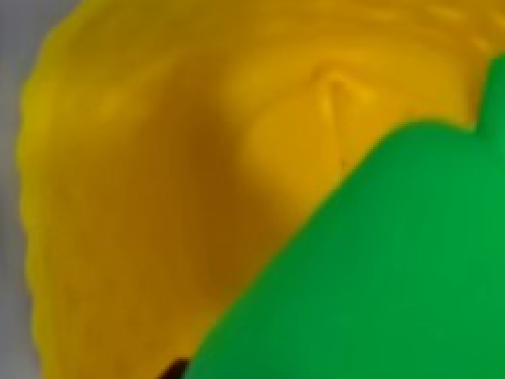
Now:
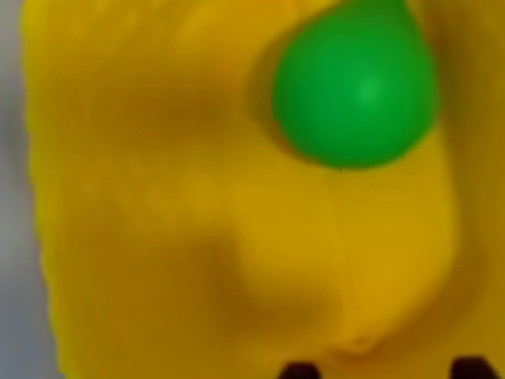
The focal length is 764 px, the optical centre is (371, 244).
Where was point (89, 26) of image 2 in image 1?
[91, 139]
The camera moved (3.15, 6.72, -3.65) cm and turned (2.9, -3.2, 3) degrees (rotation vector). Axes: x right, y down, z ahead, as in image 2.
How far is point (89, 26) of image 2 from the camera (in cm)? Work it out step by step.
Match in image 1: (91, 139)
Lens distortion: too large to triangulate
Depth by eye ≈ 27.1 cm
